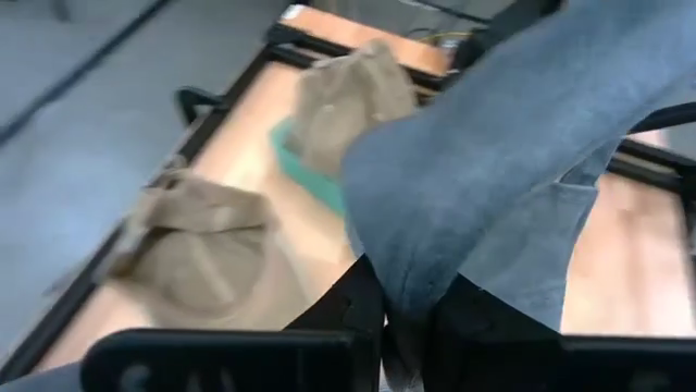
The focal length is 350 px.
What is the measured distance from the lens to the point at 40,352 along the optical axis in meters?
0.345

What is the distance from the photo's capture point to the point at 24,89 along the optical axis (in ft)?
5.278

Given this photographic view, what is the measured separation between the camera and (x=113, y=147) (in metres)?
1.503

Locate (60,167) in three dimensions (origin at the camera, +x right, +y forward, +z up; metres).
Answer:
(-1.186, 1.419, 0.131)

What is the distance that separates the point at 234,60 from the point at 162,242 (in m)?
1.736

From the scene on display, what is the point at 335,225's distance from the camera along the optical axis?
18.52 inches

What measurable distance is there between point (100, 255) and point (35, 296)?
110.4 centimetres

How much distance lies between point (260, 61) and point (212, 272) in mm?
377

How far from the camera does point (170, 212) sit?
41.0 centimetres

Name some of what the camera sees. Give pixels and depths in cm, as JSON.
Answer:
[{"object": "blue-grey hat", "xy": [411, 285], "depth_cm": 8.4}]

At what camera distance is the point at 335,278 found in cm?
43.3

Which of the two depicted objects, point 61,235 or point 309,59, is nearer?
point 309,59

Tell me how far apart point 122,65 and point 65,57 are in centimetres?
27.7

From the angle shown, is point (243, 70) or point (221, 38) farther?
point (221, 38)

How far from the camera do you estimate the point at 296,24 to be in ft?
2.185

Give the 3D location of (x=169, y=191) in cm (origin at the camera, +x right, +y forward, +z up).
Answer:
(-21.6, 41.5, 1.0)

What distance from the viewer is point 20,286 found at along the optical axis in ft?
3.812

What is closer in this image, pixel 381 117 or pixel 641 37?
pixel 641 37
